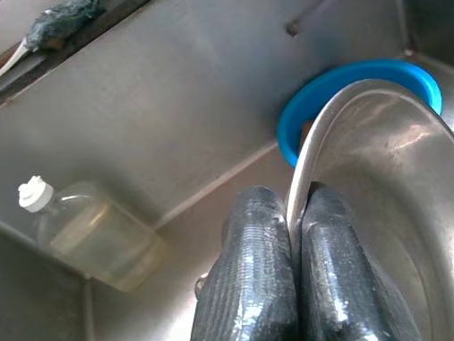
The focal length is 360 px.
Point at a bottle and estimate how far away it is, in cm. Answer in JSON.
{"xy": [87, 230], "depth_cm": 34.7}
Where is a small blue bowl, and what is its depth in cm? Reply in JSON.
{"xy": [317, 92], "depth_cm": 41.3}
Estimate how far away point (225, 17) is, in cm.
35.3
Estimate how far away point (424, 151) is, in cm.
17.6
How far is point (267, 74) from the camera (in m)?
0.406
